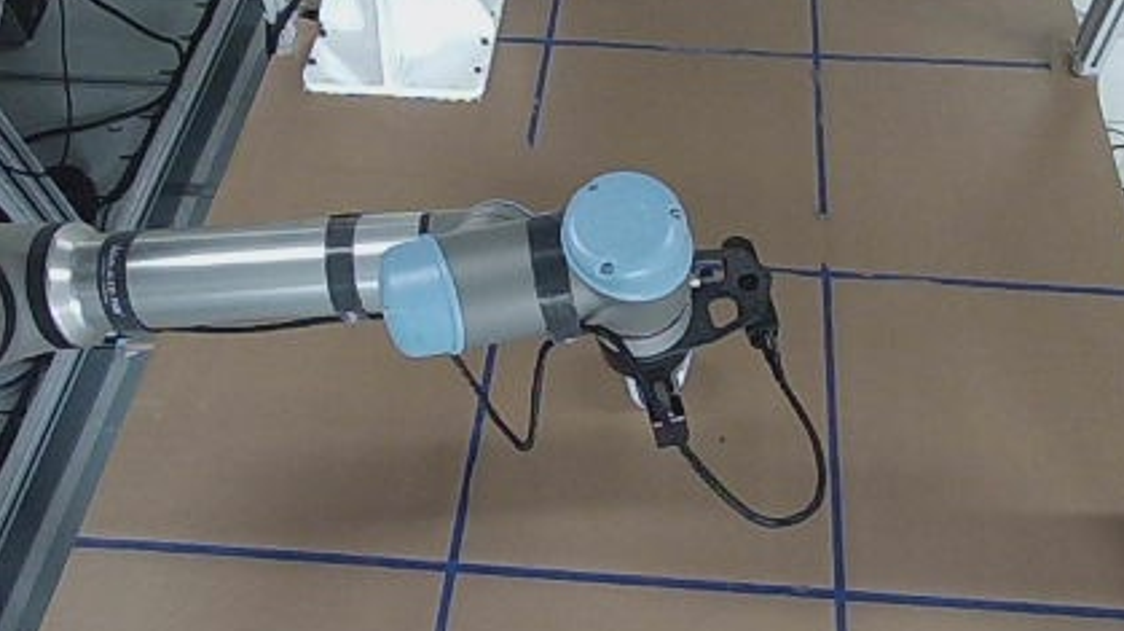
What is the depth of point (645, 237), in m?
0.58
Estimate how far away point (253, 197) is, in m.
1.31
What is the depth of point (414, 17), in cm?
139.4
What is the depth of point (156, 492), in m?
1.07
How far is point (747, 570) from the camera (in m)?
1.02
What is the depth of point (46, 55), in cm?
250.0
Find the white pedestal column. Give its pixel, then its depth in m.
(395, 14), 1.370 m
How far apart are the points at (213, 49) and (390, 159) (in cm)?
149.3
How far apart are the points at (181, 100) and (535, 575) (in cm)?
191.2
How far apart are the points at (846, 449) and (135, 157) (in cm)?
192.6
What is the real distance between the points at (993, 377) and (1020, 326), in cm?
8.5
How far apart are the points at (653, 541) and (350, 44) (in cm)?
87.4
